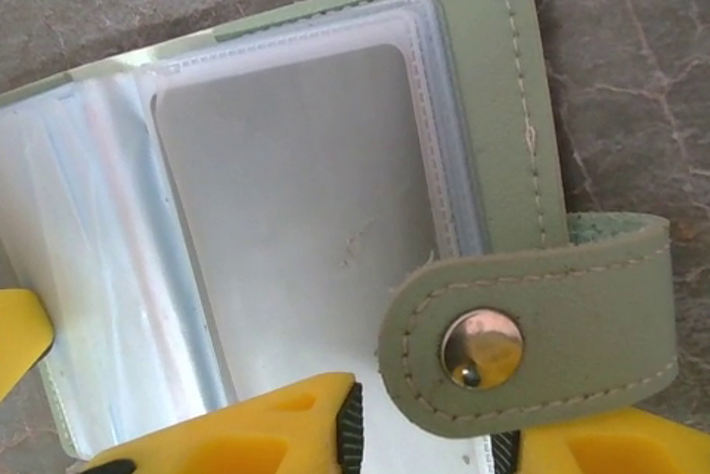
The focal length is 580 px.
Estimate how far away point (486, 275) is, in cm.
6.9
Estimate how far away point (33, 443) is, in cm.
18.3
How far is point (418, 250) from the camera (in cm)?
9.5
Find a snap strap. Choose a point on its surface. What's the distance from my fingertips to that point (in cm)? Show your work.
Where the fingertips would meet: at (427, 396), depth ≈ 9.3 cm
Snap strap: at (567, 325), depth ≈ 7.0 cm
Ahead = object depth − fingertip depth = 7.0 − 9.3 = -2.3 cm
Right of the fingertips ≈ 1.7 cm
Down from the fingertips ≈ -1.7 cm
Distance = √(ahead² + right² + down²) = √((-2.3)² + 1.7² + (-1.7)²) = 3.3 cm
